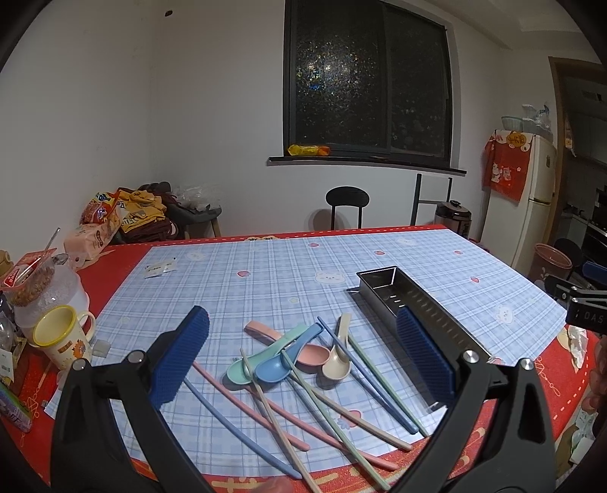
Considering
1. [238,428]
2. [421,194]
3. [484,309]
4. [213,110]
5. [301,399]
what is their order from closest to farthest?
1. [238,428]
2. [301,399]
3. [484,309]
4. [213,110]
5. [421,194]

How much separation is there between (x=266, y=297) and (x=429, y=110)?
1894mm

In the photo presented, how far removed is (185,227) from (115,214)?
0.436 metres

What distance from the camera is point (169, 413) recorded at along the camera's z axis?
193 mm

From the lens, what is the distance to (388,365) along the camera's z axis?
28.1cm

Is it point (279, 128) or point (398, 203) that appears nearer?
point (279, 128)

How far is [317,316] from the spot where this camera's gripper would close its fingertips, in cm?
27.1

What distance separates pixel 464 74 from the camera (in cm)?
120.5

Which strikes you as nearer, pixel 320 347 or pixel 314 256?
pixel 320 347

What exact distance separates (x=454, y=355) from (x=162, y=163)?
1.527 m

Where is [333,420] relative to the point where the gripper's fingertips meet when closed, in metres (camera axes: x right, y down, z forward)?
(0.035, 0.167, 0.079)

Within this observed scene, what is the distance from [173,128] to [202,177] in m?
0.369

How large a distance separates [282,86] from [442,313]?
1.392m

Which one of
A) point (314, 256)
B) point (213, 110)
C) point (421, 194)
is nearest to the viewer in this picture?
point (314, 256)

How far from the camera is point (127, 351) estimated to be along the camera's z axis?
0.266m

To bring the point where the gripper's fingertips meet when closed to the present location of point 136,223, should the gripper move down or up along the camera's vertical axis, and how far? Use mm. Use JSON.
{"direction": "up", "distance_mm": 115}

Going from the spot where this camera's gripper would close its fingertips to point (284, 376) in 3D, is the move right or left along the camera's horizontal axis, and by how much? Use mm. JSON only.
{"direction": "left", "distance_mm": 23}

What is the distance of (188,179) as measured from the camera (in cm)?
124.9

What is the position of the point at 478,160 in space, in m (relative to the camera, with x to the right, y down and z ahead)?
(1.540, -0.731, 1.532)

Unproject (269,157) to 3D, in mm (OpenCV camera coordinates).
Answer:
(-200, -508, 1305)

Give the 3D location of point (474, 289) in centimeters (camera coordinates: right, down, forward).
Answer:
(39.5, 10.7, 42.6)

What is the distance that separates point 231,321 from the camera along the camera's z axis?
0.365 m

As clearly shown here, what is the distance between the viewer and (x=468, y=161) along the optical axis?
5.036ft

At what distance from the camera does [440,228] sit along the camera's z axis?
0.793 metres

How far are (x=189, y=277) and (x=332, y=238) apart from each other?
42.0 cm

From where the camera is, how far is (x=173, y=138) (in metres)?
1.138

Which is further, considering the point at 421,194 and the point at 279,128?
the point at 421,194
